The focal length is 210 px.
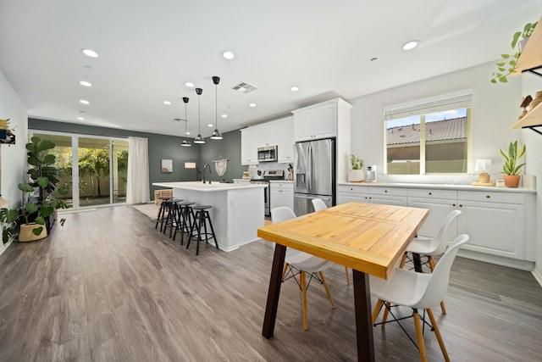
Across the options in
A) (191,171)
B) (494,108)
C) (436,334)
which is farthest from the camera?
(191,171)

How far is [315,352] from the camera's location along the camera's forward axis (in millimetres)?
1365

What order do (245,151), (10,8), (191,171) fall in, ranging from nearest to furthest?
(10,8)
(245,151)
(191,171)

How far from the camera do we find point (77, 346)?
56.2 inches

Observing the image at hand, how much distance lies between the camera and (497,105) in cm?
292

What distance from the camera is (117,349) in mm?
1398

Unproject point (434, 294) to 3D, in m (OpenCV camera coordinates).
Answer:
(0.86, 0.60, 1.09)

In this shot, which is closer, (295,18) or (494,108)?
(295,18)

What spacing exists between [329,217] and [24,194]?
614 centimetres

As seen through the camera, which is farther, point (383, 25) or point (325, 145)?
point (325, 145)

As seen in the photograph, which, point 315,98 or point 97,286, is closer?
point 97,286

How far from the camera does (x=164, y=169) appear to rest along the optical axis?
26.7 feet

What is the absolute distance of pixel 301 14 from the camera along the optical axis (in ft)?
6.63

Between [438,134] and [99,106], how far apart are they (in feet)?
22.6

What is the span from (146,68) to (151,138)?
5.47 metres

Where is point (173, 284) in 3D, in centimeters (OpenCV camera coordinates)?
(-104, 110, 221)

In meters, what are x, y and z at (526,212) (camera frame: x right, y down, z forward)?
(2.93, 0.36, 2.38)

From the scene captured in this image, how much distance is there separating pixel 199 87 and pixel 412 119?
3.86 metres

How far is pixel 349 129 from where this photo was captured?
4.36m

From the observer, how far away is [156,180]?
26.2 ft

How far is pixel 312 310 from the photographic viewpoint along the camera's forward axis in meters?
1.77

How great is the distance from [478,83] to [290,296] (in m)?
3.98

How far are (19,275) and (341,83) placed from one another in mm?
5118
